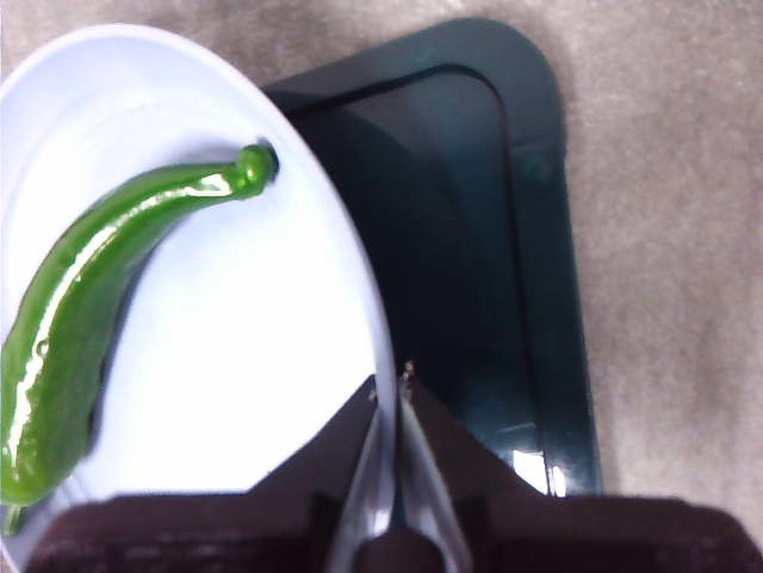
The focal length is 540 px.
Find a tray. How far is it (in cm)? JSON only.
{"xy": [501, 239], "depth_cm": 13.7}
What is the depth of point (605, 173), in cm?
12.8
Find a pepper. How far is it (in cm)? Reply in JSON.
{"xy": [84, 324], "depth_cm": 17.1}
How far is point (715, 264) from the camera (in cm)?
12.0
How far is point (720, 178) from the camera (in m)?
0.118
